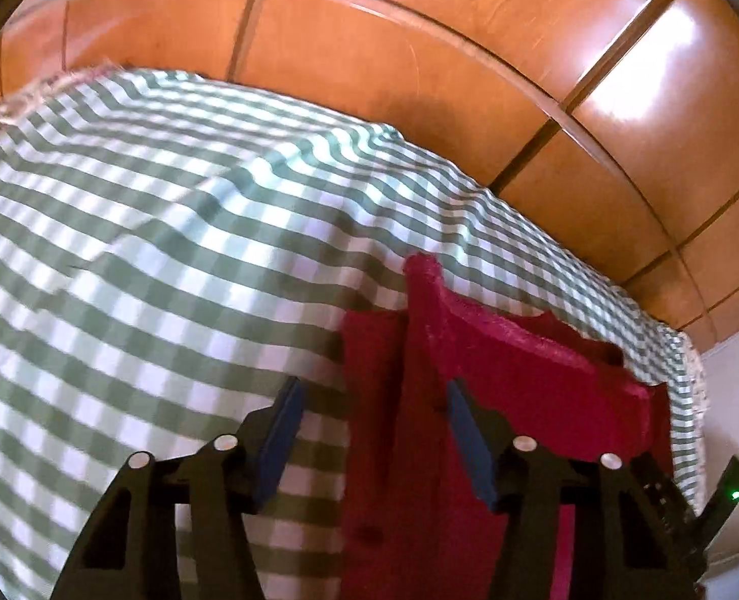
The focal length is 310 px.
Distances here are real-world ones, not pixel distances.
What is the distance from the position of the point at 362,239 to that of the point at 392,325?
0.249 feet

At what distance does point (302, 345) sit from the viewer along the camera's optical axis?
16.1cm

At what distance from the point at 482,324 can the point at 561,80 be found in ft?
1.114

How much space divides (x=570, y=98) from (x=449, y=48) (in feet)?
0.545

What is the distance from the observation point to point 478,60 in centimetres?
27.0

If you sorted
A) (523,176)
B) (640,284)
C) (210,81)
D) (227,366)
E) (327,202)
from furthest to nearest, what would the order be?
(640,284)
(523,176)
(210,81)
(327,202)
(227,366)

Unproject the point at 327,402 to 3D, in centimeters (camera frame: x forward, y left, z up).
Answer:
(15.6, 2.2, -5.3)

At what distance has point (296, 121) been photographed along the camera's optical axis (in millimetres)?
271

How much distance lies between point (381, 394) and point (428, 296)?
2.10 inches

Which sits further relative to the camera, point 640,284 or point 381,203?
point 640,284

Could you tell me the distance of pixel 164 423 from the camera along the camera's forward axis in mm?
117

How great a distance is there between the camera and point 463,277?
240 mm

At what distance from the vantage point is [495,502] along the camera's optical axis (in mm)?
61

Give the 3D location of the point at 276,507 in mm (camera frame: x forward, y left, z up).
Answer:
(118, 44, -97)

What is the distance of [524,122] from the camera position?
1.057 ft

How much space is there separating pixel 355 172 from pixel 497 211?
0.190m

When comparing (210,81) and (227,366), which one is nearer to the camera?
(227,366)

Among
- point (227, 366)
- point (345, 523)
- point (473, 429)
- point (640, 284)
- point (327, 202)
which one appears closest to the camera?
point (473, 429)

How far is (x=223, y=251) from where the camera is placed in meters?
0.169

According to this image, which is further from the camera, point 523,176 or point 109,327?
point 523,176

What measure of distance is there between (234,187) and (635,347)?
0.561 metres

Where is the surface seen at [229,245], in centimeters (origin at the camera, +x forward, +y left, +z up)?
(17.2, 8.4, 3.3)

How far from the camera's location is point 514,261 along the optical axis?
288mm
